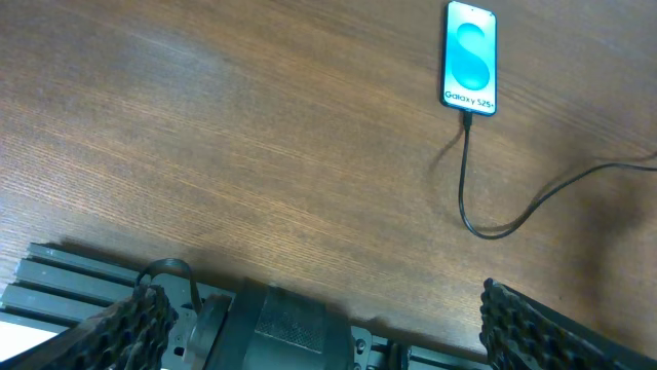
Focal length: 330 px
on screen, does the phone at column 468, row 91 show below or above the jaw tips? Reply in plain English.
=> In the picture, the phone at column 468, row 91 is above the jaw tips.
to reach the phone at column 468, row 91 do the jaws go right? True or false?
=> True
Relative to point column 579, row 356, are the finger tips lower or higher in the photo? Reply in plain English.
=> The finger tips are higher in the photo.
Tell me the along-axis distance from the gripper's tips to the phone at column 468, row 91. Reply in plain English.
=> Ignoring sideways offset, the phone at column 468, row 91 is ahead of the fingertips along the gripper's pointing direction by 36.0 centimeters.
